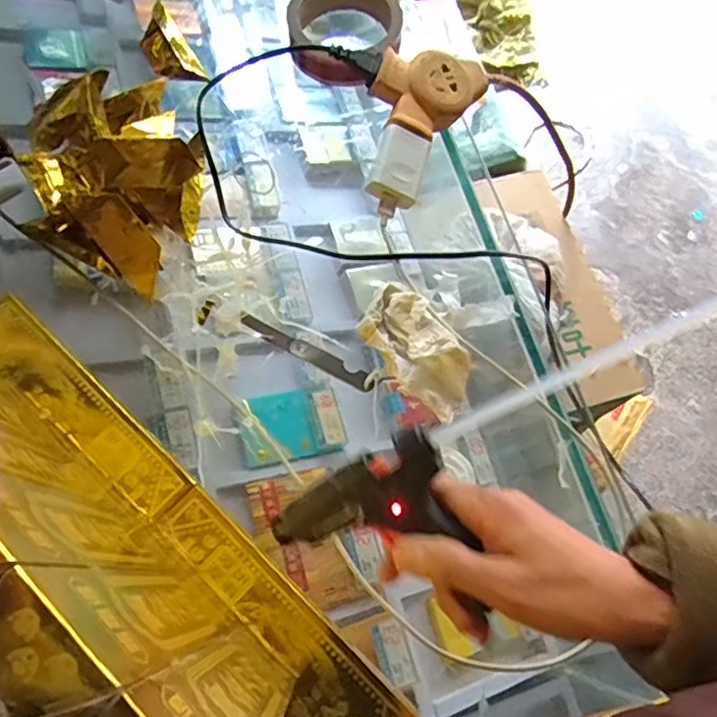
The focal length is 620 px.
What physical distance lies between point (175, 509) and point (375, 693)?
0.163m

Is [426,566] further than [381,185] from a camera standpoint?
No

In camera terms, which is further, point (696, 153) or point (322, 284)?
point (696, 153)

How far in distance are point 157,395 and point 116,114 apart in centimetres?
23.5

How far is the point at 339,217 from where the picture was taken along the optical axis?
27.52 inches

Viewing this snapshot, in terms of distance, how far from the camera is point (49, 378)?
16.51 inches

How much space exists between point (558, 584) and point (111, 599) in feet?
0.662

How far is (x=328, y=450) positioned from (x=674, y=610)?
344 mm

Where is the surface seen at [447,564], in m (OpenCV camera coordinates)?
(0.045, 0.103, 0.314)

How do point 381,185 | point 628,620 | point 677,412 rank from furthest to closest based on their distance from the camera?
point 677,412 → point 381,185 → point 628,620

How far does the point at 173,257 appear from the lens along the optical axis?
47.8 centimetres

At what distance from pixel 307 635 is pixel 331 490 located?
4.09 inches

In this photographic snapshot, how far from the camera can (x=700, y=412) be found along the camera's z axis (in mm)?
1319

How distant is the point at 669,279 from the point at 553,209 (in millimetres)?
755

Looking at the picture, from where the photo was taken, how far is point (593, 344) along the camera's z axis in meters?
0.729

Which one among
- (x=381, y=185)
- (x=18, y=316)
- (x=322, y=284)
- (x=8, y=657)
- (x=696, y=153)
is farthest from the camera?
(x=696, y=153)

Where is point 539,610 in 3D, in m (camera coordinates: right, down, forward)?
(0.086, 0.119, 0.295)

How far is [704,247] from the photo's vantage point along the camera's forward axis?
1.424 meters

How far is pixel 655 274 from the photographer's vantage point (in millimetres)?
1396

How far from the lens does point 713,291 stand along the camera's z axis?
54.79 inches

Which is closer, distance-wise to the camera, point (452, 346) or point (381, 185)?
point (452, 346)

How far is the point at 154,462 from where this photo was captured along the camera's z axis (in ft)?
1.331

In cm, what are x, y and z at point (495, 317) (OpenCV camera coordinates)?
(10.5, -3.1, 47.8)
